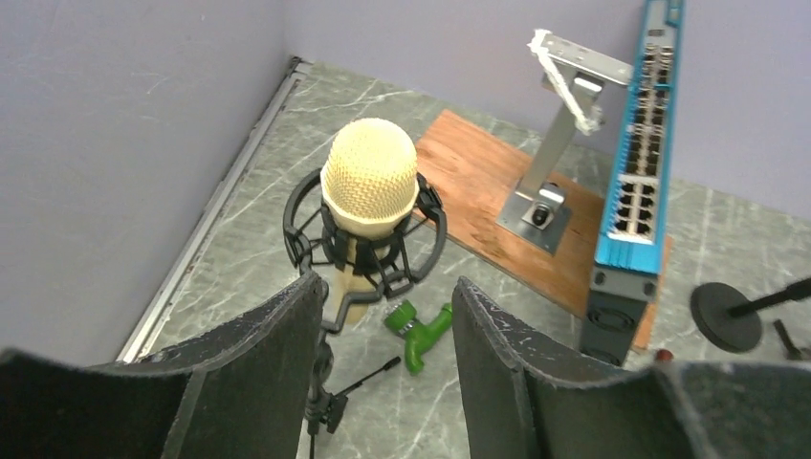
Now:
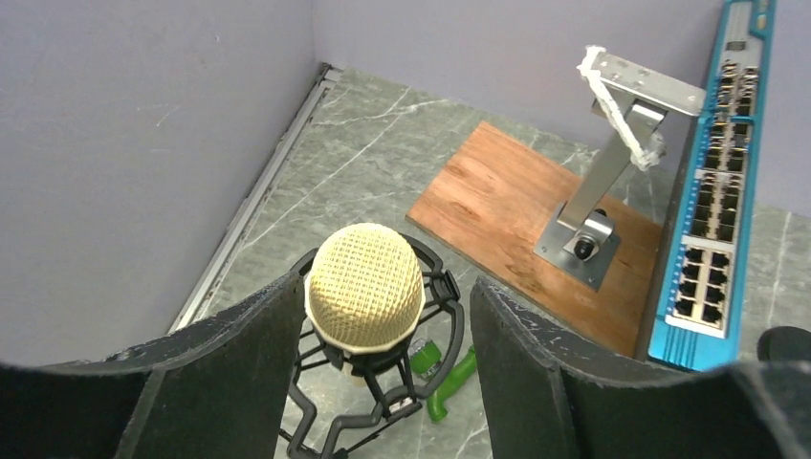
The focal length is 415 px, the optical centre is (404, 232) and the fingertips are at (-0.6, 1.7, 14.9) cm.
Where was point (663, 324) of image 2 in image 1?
[606, 238]
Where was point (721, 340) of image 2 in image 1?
[651, 246]
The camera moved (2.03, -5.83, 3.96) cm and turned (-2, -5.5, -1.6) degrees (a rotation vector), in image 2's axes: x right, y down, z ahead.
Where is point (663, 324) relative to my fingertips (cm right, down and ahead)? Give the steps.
Match in image 1: (606, 238)
Lens distortion: small
With the camera's turn undone = (606, 238) rotated by (2, 5.5, 1.6) degrees = (658, 230)
Disparity in y = 230 − 324 = -94 px
Pixels from centre = 230 − 232 = -2 px
Depth = (focal length × move down − pixels from centre × move ahead) / disparity = (415 × (-5.83) − (-2) × 3.96) / (-94) = (-2419.45 − (-7.92)) / (-94) = -2411.53 / (-94) = 25.7 cm
Right of the camera ≈ 16.3 cm
Down from the camera ≈ 5.8 cm
Offset = (right, down, depth) − fingertips = (16.3, 5.8, 25.7) − (-0.6, 1.7, 14.9) = (16.9, 4.1, 10.8) cm
Between the fingers? no
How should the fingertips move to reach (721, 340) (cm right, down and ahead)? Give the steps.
Match in image 1: (651, 246)
Lens distortion: small
With the camera's turn undone = (651, 246) rotated by (2, 5.5, 1.6) degrees = (708, 240)
Disparity in y = 240 − 340 = -100 px
Pixels from centre = 240 − 232 = 8 px
Depth = (focal length × move down − pixels from centre × move ahead) / disparity = (415 × (-5.83) − 8 × 3.96) / (-100) = (-2419.45 − 31.68) / (-100) = -2451.13 / (-100) = 24.5 cm
Right of the camera ≈ 19.0 cm
Down from the camera ≈ 6.5 cm
Offset = (right, down, depth) − fingertips = (19.0, 6.5, 24.5) − (-0.6, 1.7, 14.9) = (19.6, 4.8, 9.6) cm
Between the fingers? no
